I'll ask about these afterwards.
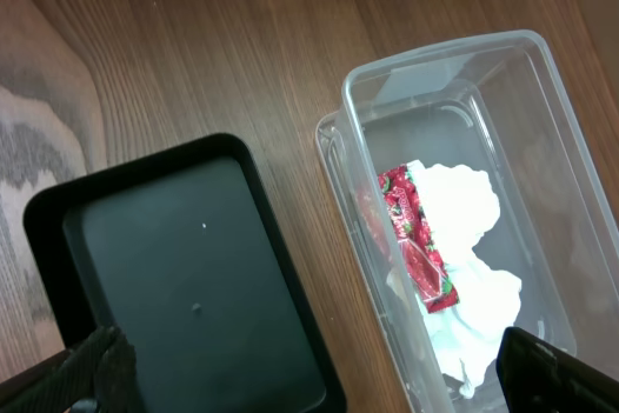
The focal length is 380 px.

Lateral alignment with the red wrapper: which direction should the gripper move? right
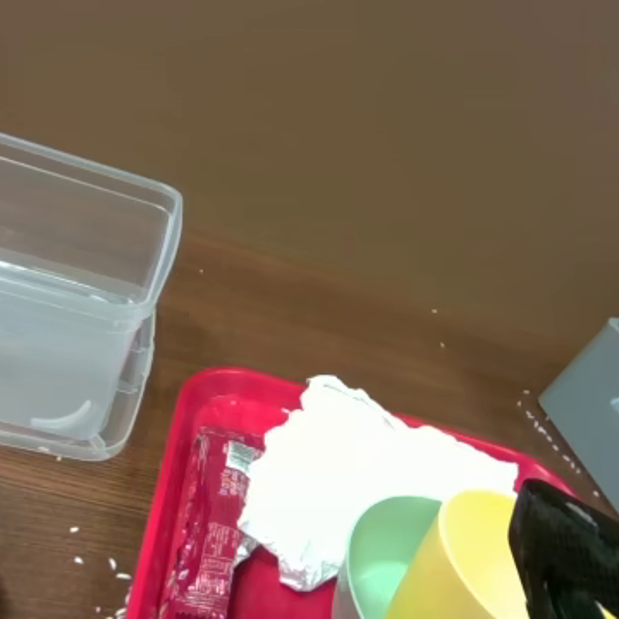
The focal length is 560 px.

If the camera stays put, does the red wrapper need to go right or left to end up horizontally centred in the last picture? right
